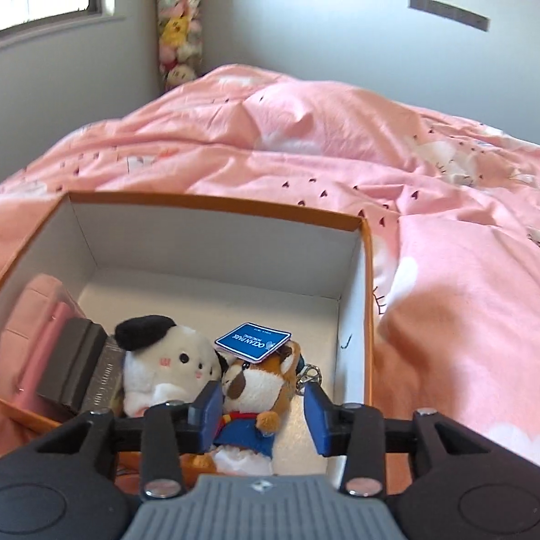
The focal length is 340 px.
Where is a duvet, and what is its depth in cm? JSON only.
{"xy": [475, 237], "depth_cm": 30.1}
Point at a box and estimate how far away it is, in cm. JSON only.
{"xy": [367, 292], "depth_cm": 24.0}
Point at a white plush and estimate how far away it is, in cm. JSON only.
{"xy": [173, 360], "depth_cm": 23.4}
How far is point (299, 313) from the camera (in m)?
0.35
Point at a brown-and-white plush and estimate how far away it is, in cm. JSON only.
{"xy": [265, 389], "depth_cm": 23.8}
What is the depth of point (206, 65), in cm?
174.1
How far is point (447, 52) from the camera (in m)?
1.21
